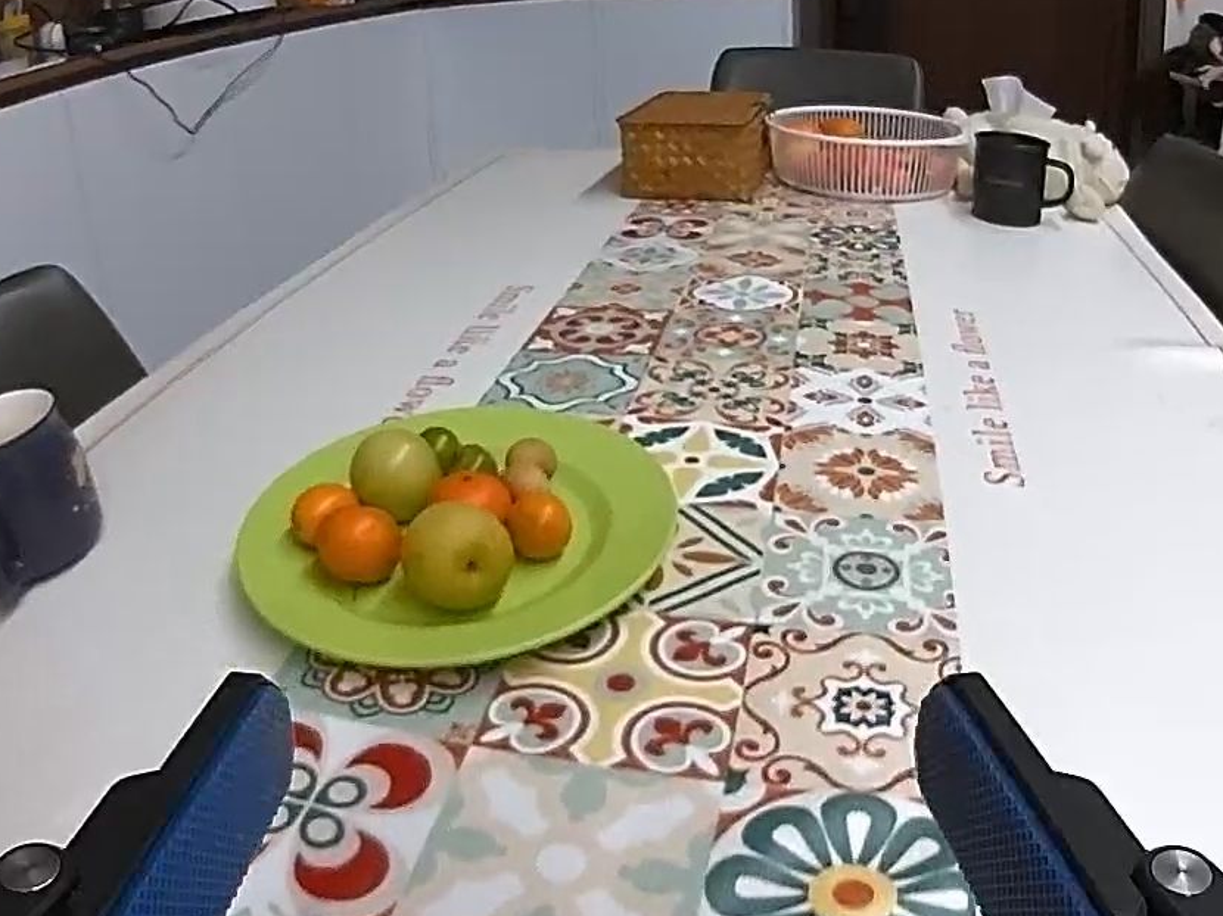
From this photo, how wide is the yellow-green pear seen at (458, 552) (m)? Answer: Roughly 0.049 m.
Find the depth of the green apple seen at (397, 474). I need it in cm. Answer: Roughly 44.5 cm.
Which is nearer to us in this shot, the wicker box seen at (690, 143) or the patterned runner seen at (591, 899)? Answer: The patterned runner.
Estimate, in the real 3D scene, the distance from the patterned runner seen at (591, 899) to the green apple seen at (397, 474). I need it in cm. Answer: Roughly 24.0 cm.
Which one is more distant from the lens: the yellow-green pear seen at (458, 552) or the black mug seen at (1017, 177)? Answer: The black mug.
